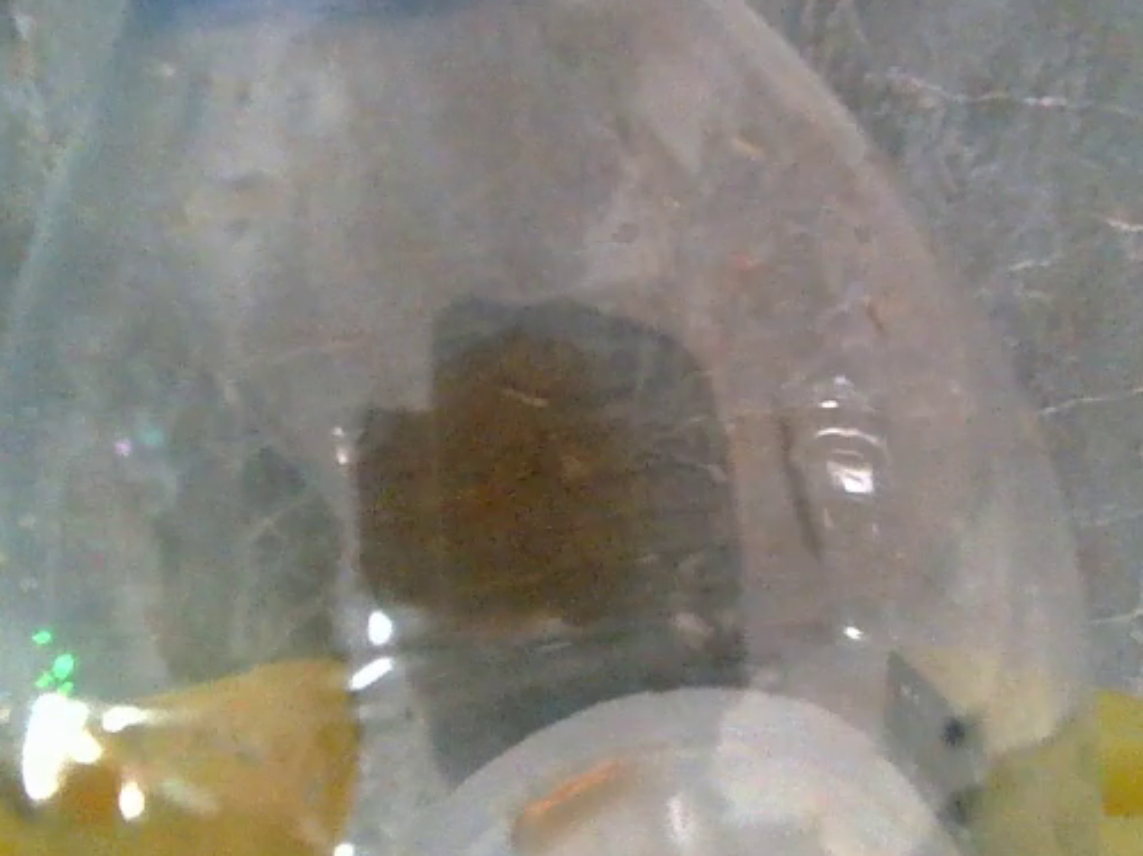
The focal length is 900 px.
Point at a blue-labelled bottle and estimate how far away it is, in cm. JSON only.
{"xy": [516, 484], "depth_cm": 8.7}
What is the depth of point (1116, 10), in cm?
8.6
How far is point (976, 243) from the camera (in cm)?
9.1
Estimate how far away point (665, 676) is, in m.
0.092
